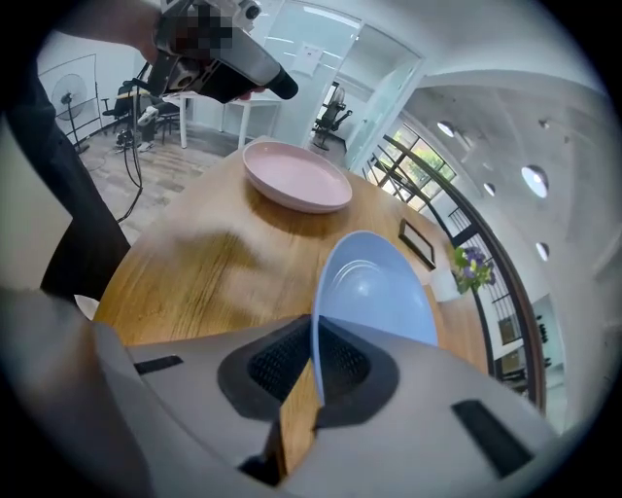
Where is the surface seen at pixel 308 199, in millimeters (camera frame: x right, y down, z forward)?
(-10, -95, 291)

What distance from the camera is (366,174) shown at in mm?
2458

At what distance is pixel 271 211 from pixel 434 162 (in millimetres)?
6696

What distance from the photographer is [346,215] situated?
1.073 ft

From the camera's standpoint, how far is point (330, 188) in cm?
34.5

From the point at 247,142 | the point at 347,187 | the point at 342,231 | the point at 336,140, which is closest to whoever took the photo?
the point at 342,231

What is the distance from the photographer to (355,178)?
48.8cm

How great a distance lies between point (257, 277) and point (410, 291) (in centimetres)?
21.8

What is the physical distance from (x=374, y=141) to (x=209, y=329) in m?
2.74

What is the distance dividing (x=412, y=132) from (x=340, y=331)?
6.20 m

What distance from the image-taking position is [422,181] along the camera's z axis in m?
4.85

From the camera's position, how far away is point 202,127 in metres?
1.83

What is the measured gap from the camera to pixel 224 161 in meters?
0.28

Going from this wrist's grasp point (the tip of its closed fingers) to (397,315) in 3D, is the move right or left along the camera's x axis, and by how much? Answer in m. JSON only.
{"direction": "right", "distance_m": 0.118}

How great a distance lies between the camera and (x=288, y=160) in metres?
0.35

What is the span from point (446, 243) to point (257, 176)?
0.80m

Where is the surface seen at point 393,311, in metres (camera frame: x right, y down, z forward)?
(0.105, 0.086, 0.172)

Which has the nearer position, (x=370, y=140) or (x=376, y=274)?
(x=376, y=274)

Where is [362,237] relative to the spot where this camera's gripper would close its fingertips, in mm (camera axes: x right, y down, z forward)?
(64, -64, 62)

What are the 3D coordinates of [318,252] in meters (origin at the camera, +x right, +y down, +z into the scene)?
(0.008, 0.009, 0.236)

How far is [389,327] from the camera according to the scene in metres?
0.16

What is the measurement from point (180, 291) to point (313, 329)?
0.15 meters

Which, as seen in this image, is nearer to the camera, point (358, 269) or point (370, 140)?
point (358, 269)

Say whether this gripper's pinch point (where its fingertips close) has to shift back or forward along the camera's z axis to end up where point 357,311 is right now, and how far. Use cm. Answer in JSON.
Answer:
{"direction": "forward", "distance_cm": 4.5}

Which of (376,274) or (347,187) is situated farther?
(347,187)

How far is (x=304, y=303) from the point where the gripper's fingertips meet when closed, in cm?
7.7

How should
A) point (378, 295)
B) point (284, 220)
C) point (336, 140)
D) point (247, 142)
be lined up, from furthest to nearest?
point (336, 140), point (247, 142), point (284, 220), point (378, 295)
